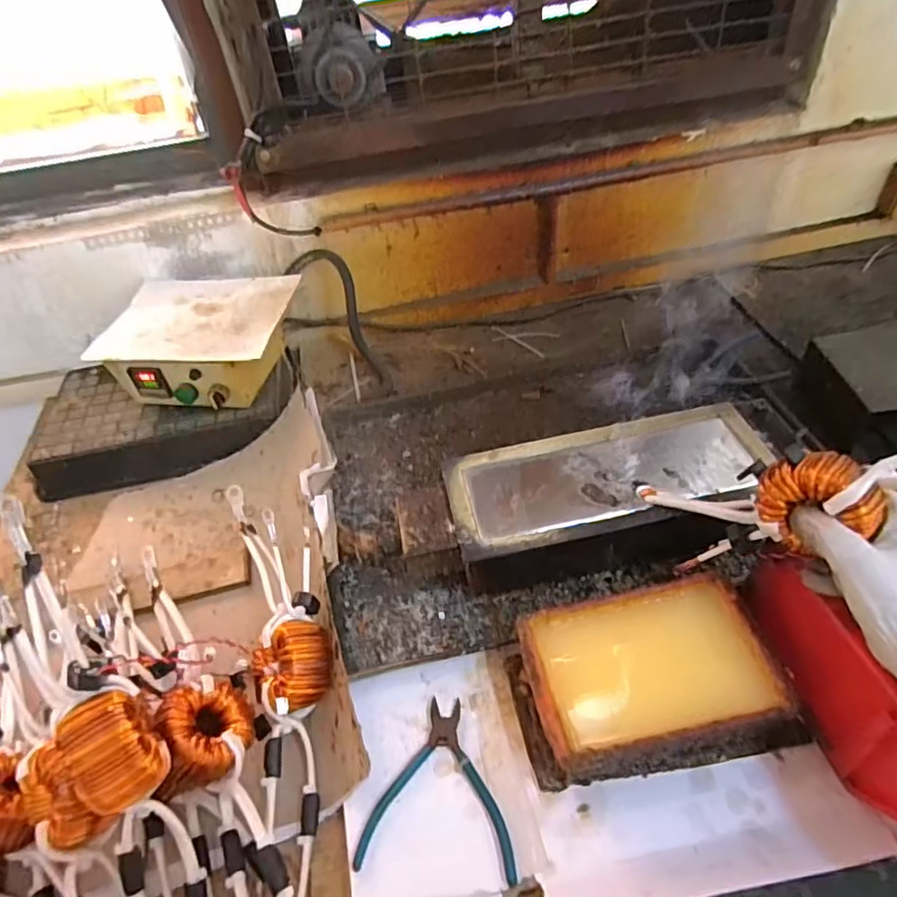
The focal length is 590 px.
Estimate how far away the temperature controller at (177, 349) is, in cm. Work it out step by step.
Edges: (81, 353), (284, 352)
Real size across the view ≈ 29.6 cm
Apparent size = sqrt((284 - 81)^2 + (353 - 352)^2) = 203 px
Distance = focal length * real size / apparent size = 590 * 29.6 / 203 = 86.0 cm
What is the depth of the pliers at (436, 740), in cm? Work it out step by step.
Edges: (432, 697), (513, 887)
Real size across the view ≈ 17.7 cm
Apparent size = sqrt((513 - 432)^2 + (887 - 697)^2) = 207 px
Distance = focal length * real size / apparent size = 590 * 17.7 / 207 = 50.4 cm
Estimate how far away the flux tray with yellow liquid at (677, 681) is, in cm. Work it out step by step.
Edges: (518, 719), (776, 659)
Real size across the view ≈ 23.5 cm
Apparent size = sqrt((776 - 518)^2 + (719 - 659)^2) = 265 px
Distance = focal length * real size / apparent size = 590 * 23.5 / 265 = 52.3 cm
